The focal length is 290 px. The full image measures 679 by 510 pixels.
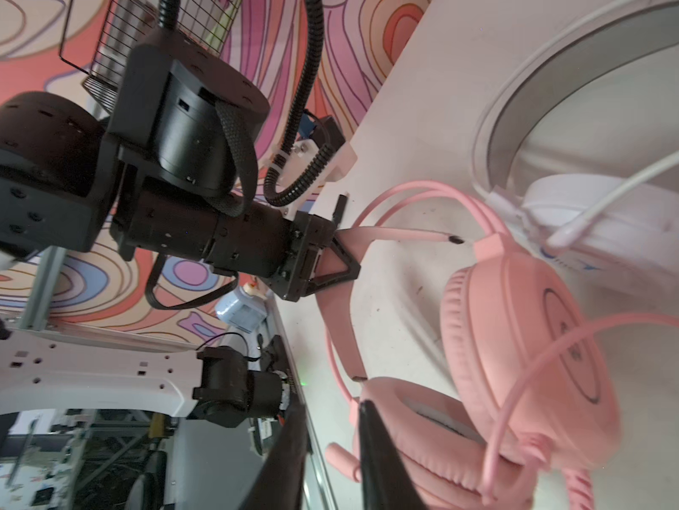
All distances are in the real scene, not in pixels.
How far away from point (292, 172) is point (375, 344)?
0.735ft

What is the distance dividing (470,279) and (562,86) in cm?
23.5

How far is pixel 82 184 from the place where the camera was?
155 mm

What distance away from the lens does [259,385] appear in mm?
422

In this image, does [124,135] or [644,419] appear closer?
[124,135]

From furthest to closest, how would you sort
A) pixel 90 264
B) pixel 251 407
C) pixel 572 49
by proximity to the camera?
1. pixel 90 264
2. pixel 251 407
3. pixel 572 49

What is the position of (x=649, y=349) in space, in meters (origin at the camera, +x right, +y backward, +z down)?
(0.198, -0.188, 0.057)

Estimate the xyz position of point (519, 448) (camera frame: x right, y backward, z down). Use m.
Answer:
(0.075, -0.121, 0.075)

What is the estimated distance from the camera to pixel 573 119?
0.265 meters

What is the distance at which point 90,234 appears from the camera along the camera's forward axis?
0.157 metres

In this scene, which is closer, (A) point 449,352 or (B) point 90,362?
(A) point 449,352

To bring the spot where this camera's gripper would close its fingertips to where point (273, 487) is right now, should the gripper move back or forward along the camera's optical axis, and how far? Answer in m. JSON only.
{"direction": "back", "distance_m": 0.035}

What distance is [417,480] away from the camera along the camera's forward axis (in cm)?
13.7

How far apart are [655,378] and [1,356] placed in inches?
20.46

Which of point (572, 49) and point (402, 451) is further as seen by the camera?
point (572, 49)

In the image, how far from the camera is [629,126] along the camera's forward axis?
0.232m

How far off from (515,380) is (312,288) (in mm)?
176

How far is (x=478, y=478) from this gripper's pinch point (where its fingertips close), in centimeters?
8.3

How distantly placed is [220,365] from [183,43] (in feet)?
1.141

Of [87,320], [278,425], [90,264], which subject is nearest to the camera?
[278,425]

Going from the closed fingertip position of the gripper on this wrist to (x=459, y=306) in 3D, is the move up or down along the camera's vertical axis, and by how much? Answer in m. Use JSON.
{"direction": "up", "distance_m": 0.026}

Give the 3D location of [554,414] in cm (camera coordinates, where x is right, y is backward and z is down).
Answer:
(8.8, -12.0, 6.1)

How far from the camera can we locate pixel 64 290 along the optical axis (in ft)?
1.821

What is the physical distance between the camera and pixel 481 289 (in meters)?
0.144

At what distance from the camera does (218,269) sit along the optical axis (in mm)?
224

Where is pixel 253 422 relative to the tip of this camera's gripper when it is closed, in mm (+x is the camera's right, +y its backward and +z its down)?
(-150, -413, 229)
